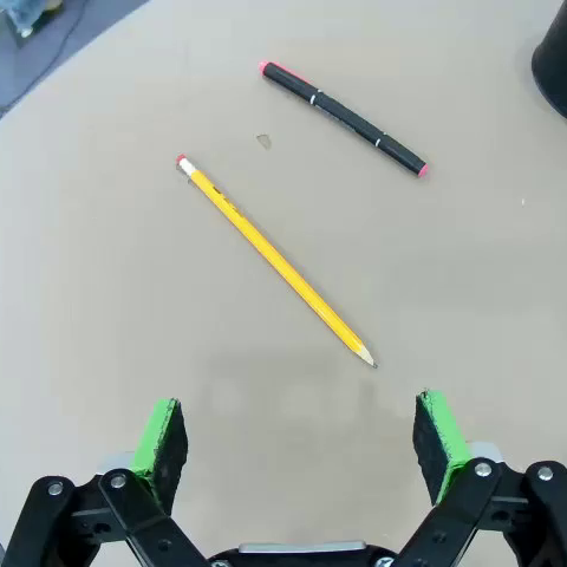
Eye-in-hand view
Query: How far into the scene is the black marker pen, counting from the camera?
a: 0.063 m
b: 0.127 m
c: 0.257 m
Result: c
